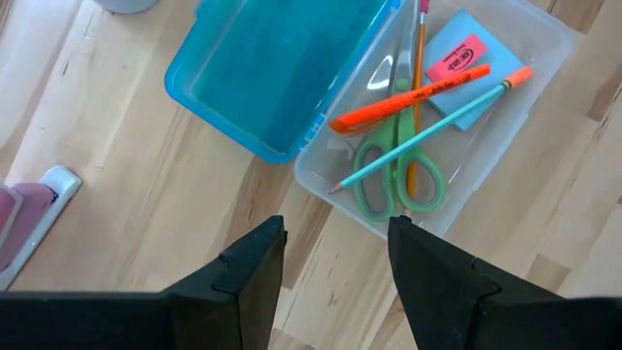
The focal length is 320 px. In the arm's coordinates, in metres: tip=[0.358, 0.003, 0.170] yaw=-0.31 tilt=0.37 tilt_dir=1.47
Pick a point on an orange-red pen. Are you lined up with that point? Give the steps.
Orange-red pen: pixel (408, 100)
Going straight down, the gripper lands at: (341, 202)
Gap right in the image ≈ 0.055 m
Gap up in the image ≈ 0.084 m
Image right, in the arm's axes = (cos(yaw), sin(yaw)) = (cos(-0.31), sin(-0.31)) = (0.952, -0.305)
Image up, in the arm's axes = (-sin(yaw), cos(yaw)) = (0.305, 0.952)
Move = gap right × image right + gap up × image up = 0.055 × (0.952, -0.305) + 0.084 × (0.305, 0.952) = (0.078, 0.063) m
Goal = tip + move = (0.358, 0.003) + (0.078, 0.063) = (0.436, 0.066) m
Length of the move = √(0.078² + 0.063²) = 0.100 m
Lined up (within 0.02 m)? 0.100 ≥ 0.02, so no
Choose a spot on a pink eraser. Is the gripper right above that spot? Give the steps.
Pink eraser: pixel (455, 59)
Going straight down, the gripper lands at: (341, 202)
Gap right in the image ≈ 0.097 m
Gap up in the image ≈ 0.120 m
Image right, in the arm's axes = (cos(yaw), sin(yaw)) = (cos(-0.31), sin(-0.31)) = (0.952, -0.305)
Image up, in the arm's axes = (-sin(yaw), cos(yaw)) = (0.305, 0.952)
Move = gap right × image right + gap up × image up = 0.097 × (0.952, -0.305) + 0.120 × (0.305, 0.952) = (0.129, 0.085) m
Goal = tip + move = (0.358, 0.003) + (0.129, 0.085) = (0.487, 0.088) m
Length of the move = √(0.129² + 0.085²) = 0.154 m
Lined up (within 0.02 m)? 0.154 ≥ 0.02, so no
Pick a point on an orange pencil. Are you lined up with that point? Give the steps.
Orange pencil: pixel (419, 58)
Going straight down, the gripper lands at: (341, 202)
Gap right in the image ≈ 0.068 m
Gap up in the image ≈ 0.123 m
Image right, in the arm's axes = (cos(yaw), sin(yaw)) = (cos(-0.31), sin(-0.31)) = (0.952, -0.305)
Image up, in the arm's axes = (-sin(yaw), cos(yaw)) = (0.305, 0.952)
Move = gap right × image right + gap up × image up = 0.068 × (0.952, -0.305) + 0.123 × (0.305, 0.952) = (0.102, 0.096) m
Goal = tip + move = (0.358, 0.003) + (0.102, 0.096) = (0.460, 0.099) m
Length of the move = √(0.102² + 0.096²) = 0.140 m
Lined up (within 0.02 m)? 0.140 ≥ 0.02, so no
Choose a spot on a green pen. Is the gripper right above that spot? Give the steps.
Green pen: pixel (438, 126)
Going straight down, the gripper lands at: (341, 202)
Gap right in the image ≈ 0.079 m
Gap up in the image ≈ 0.062 m
Image right, in the arm's axes = (cos(yaw), sin(yaw)) = (cos(-0.31), sin(-0.31)) = (0.952, -0.305)
Image up, in the arm's axes = (-sin(yaw), cos(yaw)) = (0.305, 0.952)
Move = gap right × image right + gap up × image up = 0.079 × (0.952, -0.305) + 0.062 × (0.305, 0.952) = (0.094, 0.035) m
Goal = tip + move = (0.358, 0.003) + (0.094, 0.035) = (0.452, 0.038) m
Length of the move = √(0.094² + 0.035²) = 0.100 m
Lined up (within 0.02 m)? 0.100 ≥ 0.02, so no
